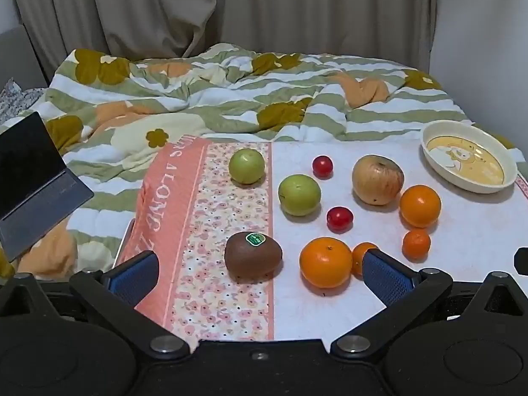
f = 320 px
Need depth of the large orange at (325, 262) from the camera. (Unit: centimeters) Roughly 30.9cm from the viewpoint.
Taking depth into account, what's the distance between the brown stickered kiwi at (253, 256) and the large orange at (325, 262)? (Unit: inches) Best guess: 3.0in.
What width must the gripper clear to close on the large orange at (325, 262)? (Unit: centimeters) The large orange at (325, 262): about 5.6cm.
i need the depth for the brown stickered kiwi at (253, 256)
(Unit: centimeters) Roughly 32.6cm.
